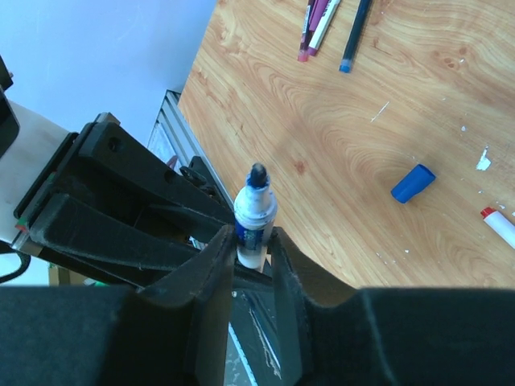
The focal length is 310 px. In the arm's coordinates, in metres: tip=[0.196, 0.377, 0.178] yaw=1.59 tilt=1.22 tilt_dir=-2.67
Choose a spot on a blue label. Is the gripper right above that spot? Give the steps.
Blue label: pixel (249, 239)
Where the gripper would land: (404, 233)
Error right in the image ~ 0.023 m (as if seen from straight overhead; perspective puts the point's pixel left of the landing spot)
Error up in the image ~ -0.003 m
Image right, in the arm's axes = (cos(yaw), sin(yaw)) = (cos(1.59), sin(1.59)) = (-0.019, 1.000)
Image up, in the arm's axes = (-sin(yaw), cos(yaw)) = (-1.000, -0.019)
Move = error right * image right + error up * image up = 0.023 * (-0.019, 1.000) + (-0.003) * (-1.000, -0.019) = (0.003, 0.023) m
Target = tip + move = (0.196, 0.377) + (0.003, 0.023) = (0.199, 0.400) m
Distance to move = sqrt(0.003**2 + 0.023**2) = 0.023 m
Lined up (within 0.02 m)? 0.023 >= 0.02, so no
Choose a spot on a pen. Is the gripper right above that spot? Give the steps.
Pen: pixel (358, 26)
Where the gripper would land: (404, 233)
Error right in the image ~ -0.024 m
Error up in the image ~ 0.194 m
Image right, in the arm's axes = (cos(yaw), sin(yaw)) = (cos(1.59), sin(1.59)) = (-0.019, 1.000)
Image up, in the arm's axes = (-sin(yaw), cos(yaw)) = (-1.000, -0.019)
Move = error right * image right + error up * image up = -0.024 * (-0.019, 1.000) + 0.194 * (-1.000, -0.019) = (-0.194, -0.028) m
Target = tip + move = (0.196, 0.377) + (-0.194, -0.028) = (0.002, 0.349) m
Distance to move = sqrt((-0.194)**2 + (-0.028)**2) = 0.196 m
Lined up (within 0.02 m)? 0.196 >= 0.02, so no
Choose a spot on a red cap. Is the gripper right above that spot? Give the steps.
Red cap: pixel (487, 211)
Where the gripper would land: (404, 233)
Error right in the image ~ 0.060 m
Error up in the image ~ 0.014 m
Image right, in the arm's axes = (cos(yaw), sin(yaw)) = (cos(1.59), sin(1.59)) = (-0.019, 1.000)
Image up, in the arm's axes = (-sin(yaw), cos(yaw)) = (-1.000, -0.019)
Move = error right * image right + error up * image up = 0.060 * (-0.019, 1.000) + 0.014 * (-1.000, -0.019) = (-0.015, 0.060) m
Target = tip + move = (0.196, 0.377) + (-0.015, 0.060) = (0.181, 0.437) m
Distance to move = sqrt((-0.015)**2 + 0.060**2) = 0.062 m
Lined up (within 0.02 m)? 0.062 >= 0.02, so no
